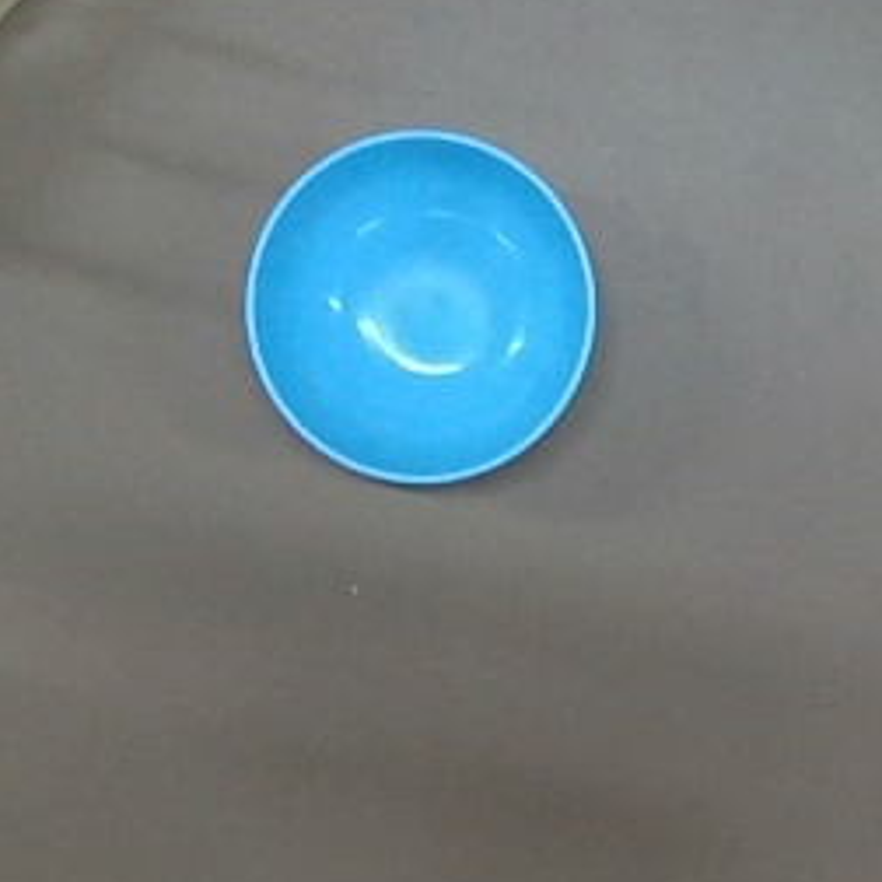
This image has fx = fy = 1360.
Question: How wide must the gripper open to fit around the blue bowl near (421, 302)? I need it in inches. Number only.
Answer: 5

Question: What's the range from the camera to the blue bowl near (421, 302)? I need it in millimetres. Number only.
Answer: 560

